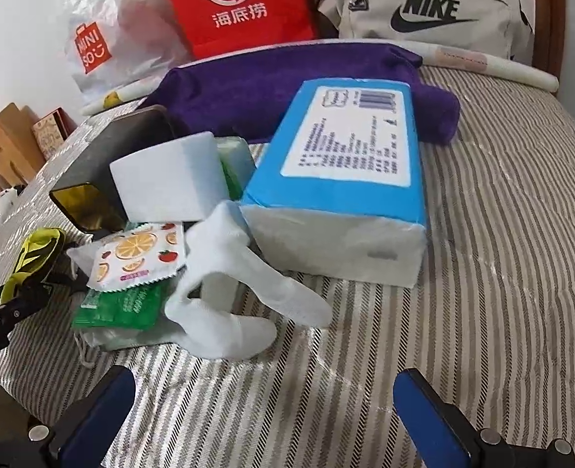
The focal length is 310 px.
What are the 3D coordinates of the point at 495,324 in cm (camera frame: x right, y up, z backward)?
(12.1, -4.6, -14.0)

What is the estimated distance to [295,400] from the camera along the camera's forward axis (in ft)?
0.449

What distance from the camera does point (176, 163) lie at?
0.172 m

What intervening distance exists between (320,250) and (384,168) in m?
0.053

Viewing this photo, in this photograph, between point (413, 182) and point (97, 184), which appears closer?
point (413, 182)

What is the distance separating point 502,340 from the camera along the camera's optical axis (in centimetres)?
13.3

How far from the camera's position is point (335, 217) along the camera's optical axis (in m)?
0.134

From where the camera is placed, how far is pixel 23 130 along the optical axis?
0.695 meters

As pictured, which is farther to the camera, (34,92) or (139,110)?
(34,92)

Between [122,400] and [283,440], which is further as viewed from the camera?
[283,440]

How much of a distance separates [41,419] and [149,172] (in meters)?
0.203

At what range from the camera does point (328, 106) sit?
193 mm

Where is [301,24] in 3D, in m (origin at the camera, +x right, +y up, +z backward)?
(0.031, 0.362, -0.433)

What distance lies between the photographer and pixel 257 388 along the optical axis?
0.471 feet

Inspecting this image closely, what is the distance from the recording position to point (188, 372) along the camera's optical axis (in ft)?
0.506

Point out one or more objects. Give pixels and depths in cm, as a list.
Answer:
- purple cloth (283, 88): 35.6 cm
- fruit-print sachet (134, 262): 16.6 cm
- white foam block (169, 182): 17.8 cm
- green packet (120, 311): 14.4 cm
- blue tissue pack (338, 182): 14.1 cm

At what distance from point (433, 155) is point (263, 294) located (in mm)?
196

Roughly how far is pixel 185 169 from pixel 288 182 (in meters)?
0.066
